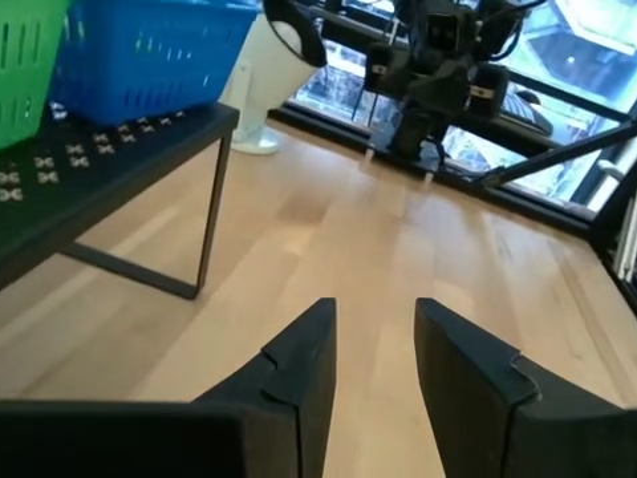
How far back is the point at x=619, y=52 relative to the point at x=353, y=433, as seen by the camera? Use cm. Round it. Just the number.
257
